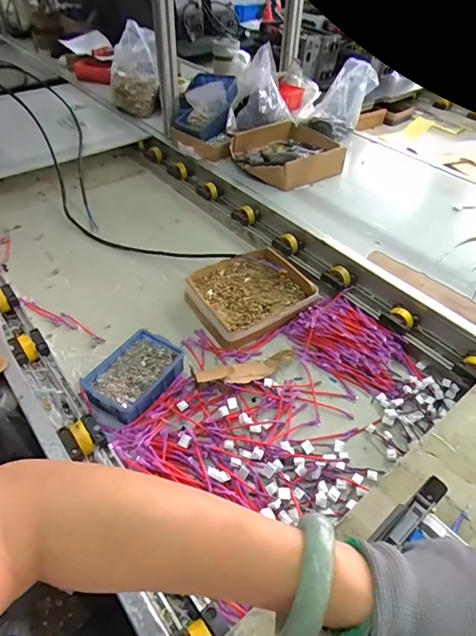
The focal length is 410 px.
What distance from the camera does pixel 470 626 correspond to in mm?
207

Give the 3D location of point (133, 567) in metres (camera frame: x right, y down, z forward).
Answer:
(-0.060, 0.143, 0.237)

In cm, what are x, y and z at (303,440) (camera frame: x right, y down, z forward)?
(9.9, 18.4, 62.2)

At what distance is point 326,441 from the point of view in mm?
625

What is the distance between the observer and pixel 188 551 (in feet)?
0.761

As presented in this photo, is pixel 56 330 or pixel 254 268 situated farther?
pixel 254 268

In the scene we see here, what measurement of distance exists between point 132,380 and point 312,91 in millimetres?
1114

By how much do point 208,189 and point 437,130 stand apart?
3.214 feet

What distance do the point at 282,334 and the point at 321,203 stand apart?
0.346 m

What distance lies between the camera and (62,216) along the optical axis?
41.59 inches

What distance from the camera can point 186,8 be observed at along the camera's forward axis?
1859 millimetres

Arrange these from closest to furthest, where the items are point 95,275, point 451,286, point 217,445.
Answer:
point 217,445 → point 451,286 → point 95,275

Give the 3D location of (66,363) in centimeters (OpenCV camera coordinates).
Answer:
(-30.1, 8.0, 72.3)

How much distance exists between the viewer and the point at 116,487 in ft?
0.777

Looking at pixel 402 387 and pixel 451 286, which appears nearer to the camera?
pixel 402 387

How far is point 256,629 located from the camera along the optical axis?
40.4 centimetres

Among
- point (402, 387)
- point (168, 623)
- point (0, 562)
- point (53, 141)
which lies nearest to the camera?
point (0, 562)

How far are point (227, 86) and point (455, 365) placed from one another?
94.8cm

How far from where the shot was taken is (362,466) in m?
0.598

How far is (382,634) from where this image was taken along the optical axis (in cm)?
20.3

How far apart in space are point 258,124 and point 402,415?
825 mm

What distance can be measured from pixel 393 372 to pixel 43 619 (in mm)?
968
